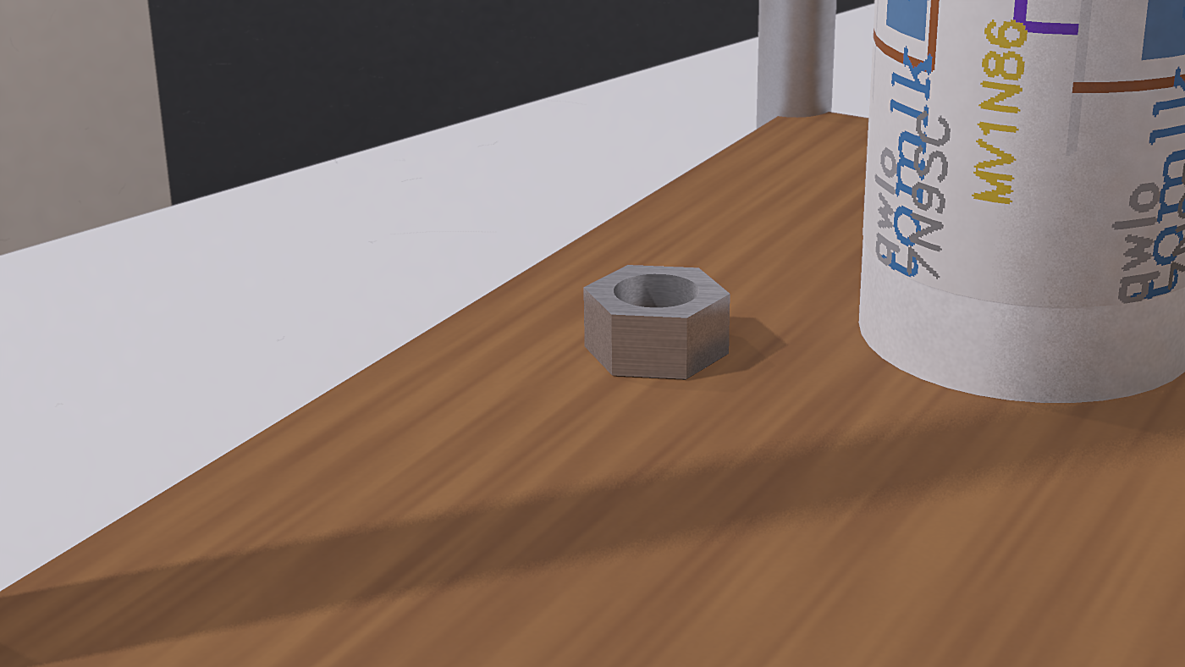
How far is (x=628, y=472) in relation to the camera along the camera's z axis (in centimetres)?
24.2

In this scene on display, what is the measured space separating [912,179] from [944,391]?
0.103 ft

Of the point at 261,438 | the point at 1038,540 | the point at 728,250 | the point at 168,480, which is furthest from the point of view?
the point at 728,250

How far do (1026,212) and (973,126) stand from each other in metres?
0.014

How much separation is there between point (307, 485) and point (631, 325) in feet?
0.178

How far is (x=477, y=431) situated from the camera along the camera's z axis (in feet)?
0.831

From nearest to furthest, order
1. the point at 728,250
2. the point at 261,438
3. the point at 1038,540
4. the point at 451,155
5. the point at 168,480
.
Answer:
the point at 1038,540 → the point at 261,438 → the point at 168,480 → the point at 728,250 → the point at 451,155

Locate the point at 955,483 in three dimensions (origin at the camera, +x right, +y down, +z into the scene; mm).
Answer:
(48, 20, 238)

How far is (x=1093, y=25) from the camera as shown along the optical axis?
0.236 metres

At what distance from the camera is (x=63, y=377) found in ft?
1.007

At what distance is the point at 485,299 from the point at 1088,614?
4.76 inches

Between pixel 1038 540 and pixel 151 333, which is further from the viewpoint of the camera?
pixel 151 333

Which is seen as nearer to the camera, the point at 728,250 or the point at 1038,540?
the point at 1038,540

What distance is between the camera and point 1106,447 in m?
0.246

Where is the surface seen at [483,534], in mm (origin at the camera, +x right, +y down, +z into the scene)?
(-14, 25, 228)

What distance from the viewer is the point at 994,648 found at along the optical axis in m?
0.203

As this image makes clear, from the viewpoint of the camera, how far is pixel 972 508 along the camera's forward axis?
9.13 inches

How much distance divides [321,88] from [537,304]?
319.8 cm

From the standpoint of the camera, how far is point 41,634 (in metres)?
0.208

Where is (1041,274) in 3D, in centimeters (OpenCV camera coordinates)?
(6.2, -0.8, 25.1)

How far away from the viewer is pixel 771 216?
32.9cm

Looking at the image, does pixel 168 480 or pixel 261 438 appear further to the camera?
pixel 168 480

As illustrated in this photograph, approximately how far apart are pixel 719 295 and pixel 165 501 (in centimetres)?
8.7
